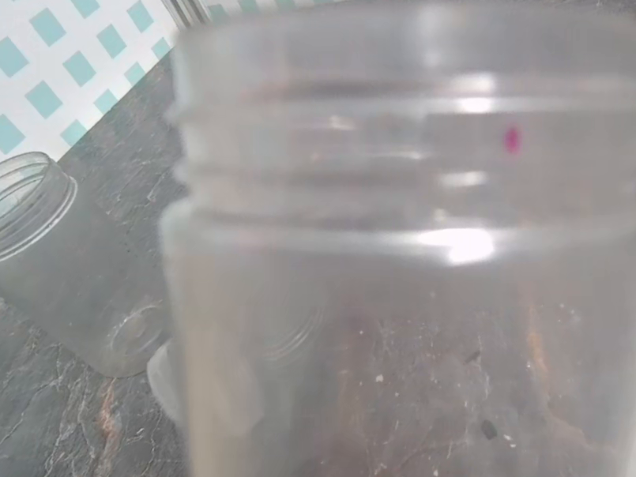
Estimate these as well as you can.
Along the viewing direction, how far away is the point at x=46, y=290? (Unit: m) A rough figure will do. Depth: 0.31 m.
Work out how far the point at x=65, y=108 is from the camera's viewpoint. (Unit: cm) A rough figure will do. The depth is 71 cm.
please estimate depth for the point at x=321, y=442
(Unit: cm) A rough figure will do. Roughly 8 cm.
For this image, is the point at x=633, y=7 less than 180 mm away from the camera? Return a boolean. False
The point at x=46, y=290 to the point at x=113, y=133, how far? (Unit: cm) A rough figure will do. About 36 cm, straight-line.
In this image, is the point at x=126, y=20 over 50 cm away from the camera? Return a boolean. True
